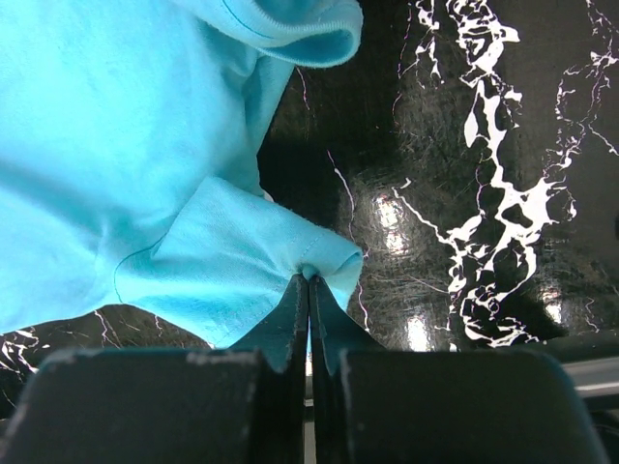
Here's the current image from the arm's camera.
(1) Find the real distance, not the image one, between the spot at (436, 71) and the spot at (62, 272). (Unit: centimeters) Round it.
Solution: About 23 cm
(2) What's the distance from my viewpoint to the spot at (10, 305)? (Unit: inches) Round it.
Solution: About 9 in
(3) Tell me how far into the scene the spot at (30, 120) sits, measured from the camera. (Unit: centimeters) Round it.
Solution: About 19 cm
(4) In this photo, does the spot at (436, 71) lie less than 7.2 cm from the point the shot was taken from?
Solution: No
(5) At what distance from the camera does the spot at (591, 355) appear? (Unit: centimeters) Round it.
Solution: About 25 cm
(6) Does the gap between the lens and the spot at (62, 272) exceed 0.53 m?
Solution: No
